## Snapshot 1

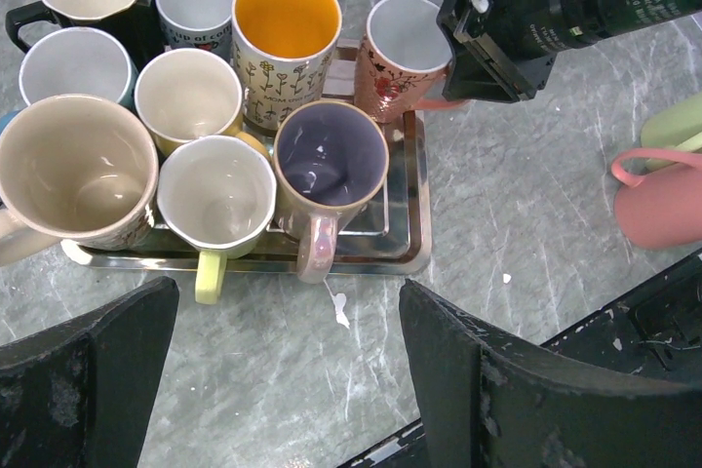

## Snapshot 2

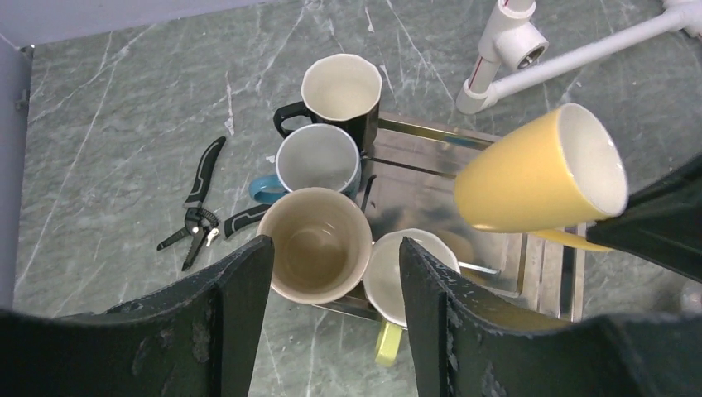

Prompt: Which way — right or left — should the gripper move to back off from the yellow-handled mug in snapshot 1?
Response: right

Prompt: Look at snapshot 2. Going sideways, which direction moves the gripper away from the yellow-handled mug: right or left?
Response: left

